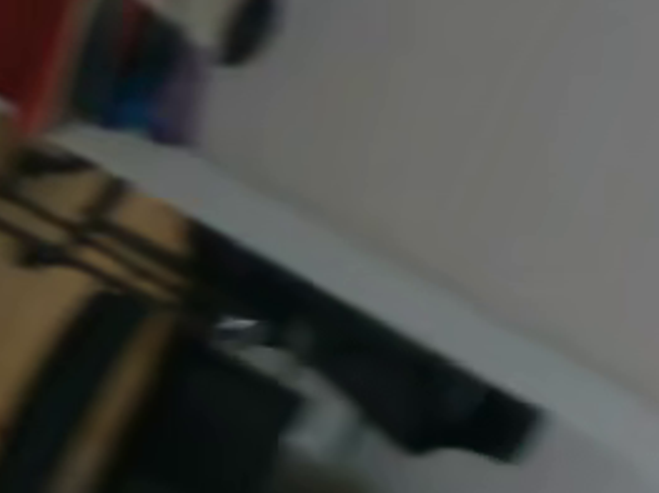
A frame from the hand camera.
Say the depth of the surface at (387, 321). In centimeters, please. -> 159.6 cm.
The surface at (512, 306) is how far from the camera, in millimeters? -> 1543 mm.
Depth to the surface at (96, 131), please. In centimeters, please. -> 166.5 cm.
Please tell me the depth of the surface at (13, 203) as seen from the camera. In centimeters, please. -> 321.1 cm.
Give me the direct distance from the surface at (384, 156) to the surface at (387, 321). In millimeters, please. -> 173 mm.
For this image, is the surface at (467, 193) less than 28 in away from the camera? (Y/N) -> N.
